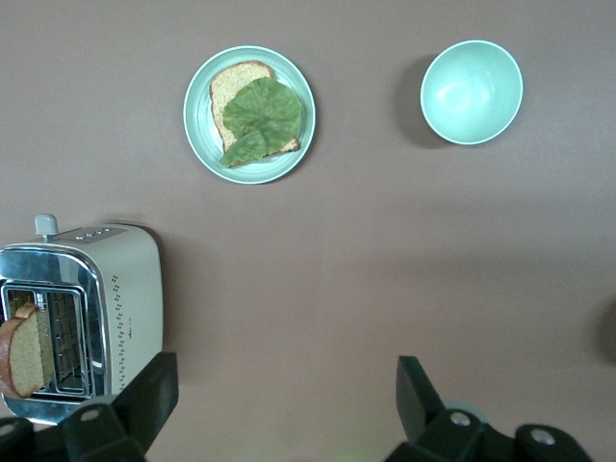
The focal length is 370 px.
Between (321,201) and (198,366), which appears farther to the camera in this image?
(198,366)

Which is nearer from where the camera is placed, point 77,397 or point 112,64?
point 77,397

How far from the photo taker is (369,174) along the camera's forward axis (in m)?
0.584

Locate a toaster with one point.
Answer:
(83, 321)

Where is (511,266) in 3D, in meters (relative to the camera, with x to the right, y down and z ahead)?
(0.322, 0.050, 0.595)

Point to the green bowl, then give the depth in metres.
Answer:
(472,90), 0.542 metres

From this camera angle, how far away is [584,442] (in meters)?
0.647

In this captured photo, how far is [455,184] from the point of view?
57.7 centimetres

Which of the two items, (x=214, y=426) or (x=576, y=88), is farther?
(x=214, y=426)

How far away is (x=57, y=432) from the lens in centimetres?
10.4

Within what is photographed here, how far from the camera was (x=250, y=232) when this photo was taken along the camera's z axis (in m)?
0.615

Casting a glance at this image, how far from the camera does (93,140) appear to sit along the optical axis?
601 mm

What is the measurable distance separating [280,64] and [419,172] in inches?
10.43

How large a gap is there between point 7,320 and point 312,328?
42.1 cm

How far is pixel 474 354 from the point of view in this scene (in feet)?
2.060

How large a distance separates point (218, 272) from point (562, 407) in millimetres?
635

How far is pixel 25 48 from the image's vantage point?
58.0cm

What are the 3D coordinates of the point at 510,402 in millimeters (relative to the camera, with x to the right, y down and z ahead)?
(346, 291, 641)

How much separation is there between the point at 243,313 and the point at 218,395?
0.170 m
